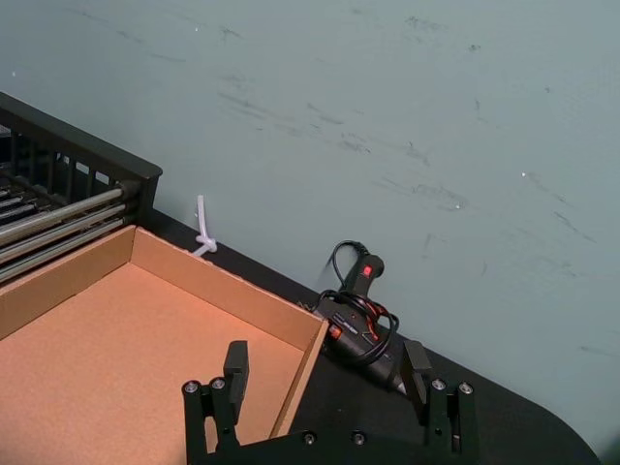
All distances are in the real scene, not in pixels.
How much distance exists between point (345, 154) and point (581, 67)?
0.674 ft

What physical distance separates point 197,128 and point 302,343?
0.260 m

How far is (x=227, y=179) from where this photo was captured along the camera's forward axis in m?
0.431

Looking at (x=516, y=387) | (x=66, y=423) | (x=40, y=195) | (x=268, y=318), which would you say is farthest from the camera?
(x=516, y=387)

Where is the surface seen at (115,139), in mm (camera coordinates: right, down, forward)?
(-241, -120, 463)

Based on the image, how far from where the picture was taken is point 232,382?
15.6 centimetres

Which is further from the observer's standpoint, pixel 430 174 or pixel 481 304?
pixel 481 304

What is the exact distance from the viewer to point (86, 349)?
268 millimetres

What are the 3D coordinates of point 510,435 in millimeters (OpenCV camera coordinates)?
(180, 180, 344)

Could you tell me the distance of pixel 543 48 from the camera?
30.5 cm

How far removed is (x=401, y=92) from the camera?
0.347m

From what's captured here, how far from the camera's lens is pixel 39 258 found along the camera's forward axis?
264 millimetres

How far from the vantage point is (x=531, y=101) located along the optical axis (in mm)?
319

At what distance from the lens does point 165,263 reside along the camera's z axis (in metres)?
0.353

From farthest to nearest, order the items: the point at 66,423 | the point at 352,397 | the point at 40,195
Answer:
1. the point at 40,195
2. the point at 352,397
3. the point at 66,423

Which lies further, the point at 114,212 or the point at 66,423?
the point at 114,212

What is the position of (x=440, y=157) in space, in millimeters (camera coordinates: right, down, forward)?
(119, -76, 355)

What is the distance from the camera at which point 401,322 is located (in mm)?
422

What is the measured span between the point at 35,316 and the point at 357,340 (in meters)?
0.251

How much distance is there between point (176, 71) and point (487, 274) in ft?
1.274

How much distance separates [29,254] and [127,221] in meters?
0.089

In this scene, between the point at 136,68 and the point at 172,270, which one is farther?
the point at 136,68

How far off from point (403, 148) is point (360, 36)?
108 millimetres
